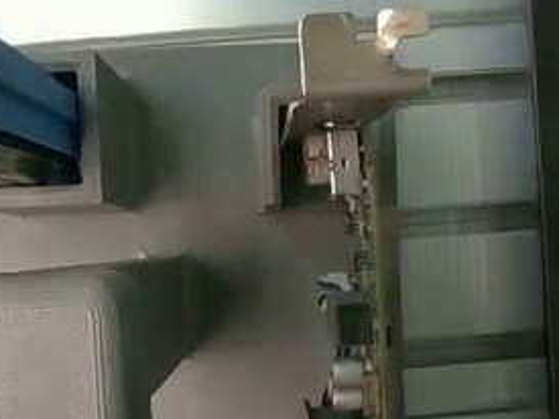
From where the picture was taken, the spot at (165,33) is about 24.7 centimetres away.
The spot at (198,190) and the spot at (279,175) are 4.4 centimetres apart.
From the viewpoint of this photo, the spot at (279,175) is 20.3 centimetres away.
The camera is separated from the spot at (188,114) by 24.1 centimetres.
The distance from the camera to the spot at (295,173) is 21.1 centimetres.
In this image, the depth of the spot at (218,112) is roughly 24.1 centimetres.
